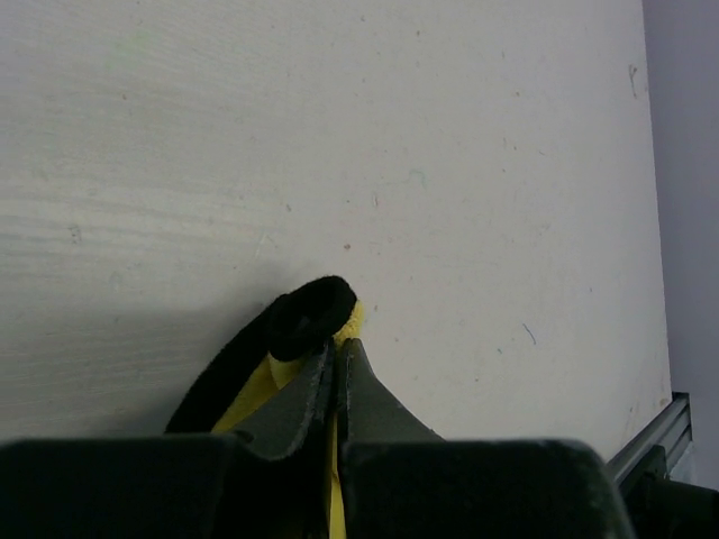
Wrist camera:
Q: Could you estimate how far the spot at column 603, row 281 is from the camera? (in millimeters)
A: Around 432 mm.
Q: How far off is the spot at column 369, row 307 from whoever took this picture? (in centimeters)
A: Looks like 19.7 cm.
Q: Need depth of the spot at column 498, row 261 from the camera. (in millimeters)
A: Close to 284 mm.
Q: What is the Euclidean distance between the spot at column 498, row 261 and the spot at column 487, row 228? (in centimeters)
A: Somewhere around 2.4 cm.
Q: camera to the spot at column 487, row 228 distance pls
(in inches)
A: 10.9 in or so.
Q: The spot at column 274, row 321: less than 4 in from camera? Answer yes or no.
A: No.
